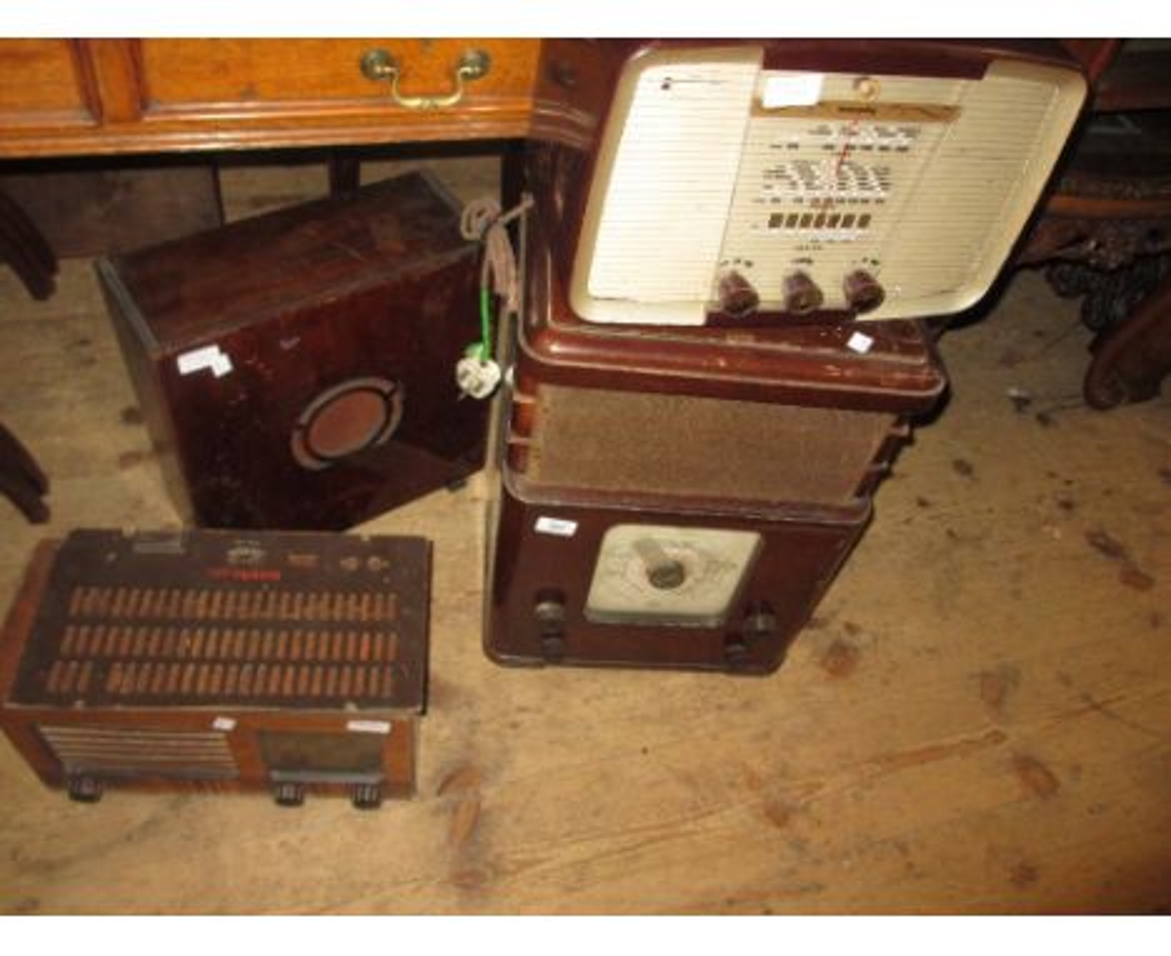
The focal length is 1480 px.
> Roughly how far is the green wire at (486, 324) from the surface at (346, 73) in the actual scene?
The actual distance between the green wire at (486, 324) and the surface at (346, 73) is close to 0.31 metres.
> The illuminated dial glass at (669, 574) — depth?
In this image, the depth of the illuminated dial glass at (669, 574) is roughly 1.57 metres.
> Estimate depth: the dark brown speaker cabinet at (309, 359).
The camera is separated from the dark brown speaker cabinet at (309, 359) by 1.61 metres.
> I'd like the distance from the camera to the green wire at (486, 324).
The image puts the green wire at (486, 324) at a depth of 1.59 metres.
> For the surface at (241, 822) and the surface at (346, 73), which is farther from the camera?
Checking the surface at (241, 822) against the surface at (346, 73), the farther from the camera turns out to be the surface at (241, 822).
> Could you tell me how far apart the illuminated dial glass at (669, 574) and the dark brown speaker cabinet at (309, 359) really are?
From the illuminated dial glass at (669, 574) to the dark brown speaker cabinet at (309, 359) it is 0.45 metres.
